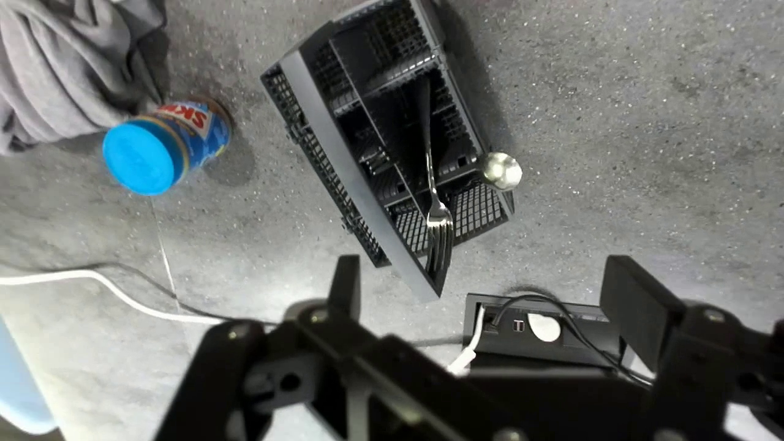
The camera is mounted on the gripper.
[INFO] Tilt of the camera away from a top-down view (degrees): 30 deg
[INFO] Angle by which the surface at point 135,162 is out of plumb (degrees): 85 deg
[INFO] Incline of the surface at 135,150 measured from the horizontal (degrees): 4 deg
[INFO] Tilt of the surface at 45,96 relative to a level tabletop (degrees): 10 deg
